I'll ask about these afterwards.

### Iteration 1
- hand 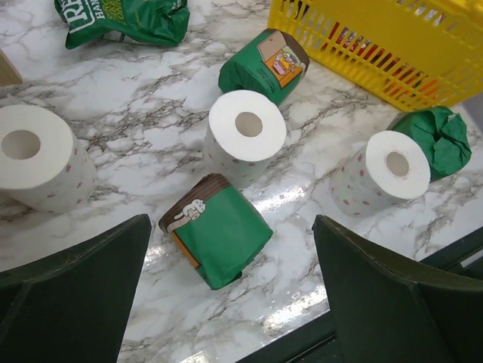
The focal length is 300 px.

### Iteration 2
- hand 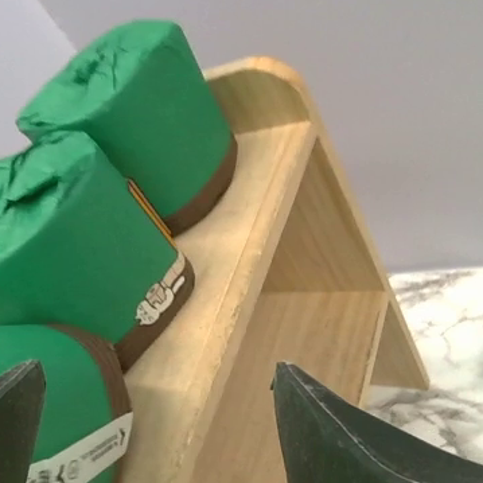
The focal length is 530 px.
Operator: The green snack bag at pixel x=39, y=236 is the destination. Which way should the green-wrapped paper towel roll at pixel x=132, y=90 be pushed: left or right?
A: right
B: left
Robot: B
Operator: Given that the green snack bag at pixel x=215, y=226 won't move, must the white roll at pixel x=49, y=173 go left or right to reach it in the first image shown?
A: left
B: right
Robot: B
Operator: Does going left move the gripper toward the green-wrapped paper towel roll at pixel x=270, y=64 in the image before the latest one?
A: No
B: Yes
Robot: A
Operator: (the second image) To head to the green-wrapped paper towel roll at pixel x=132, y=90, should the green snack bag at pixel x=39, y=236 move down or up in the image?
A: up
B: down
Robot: A
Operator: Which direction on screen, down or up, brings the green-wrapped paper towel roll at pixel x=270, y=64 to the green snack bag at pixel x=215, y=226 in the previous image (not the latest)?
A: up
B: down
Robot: B
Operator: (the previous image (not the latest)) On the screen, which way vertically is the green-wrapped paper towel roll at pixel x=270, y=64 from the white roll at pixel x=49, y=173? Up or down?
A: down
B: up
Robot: B
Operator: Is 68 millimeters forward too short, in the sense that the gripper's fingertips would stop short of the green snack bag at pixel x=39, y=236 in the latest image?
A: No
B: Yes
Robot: B
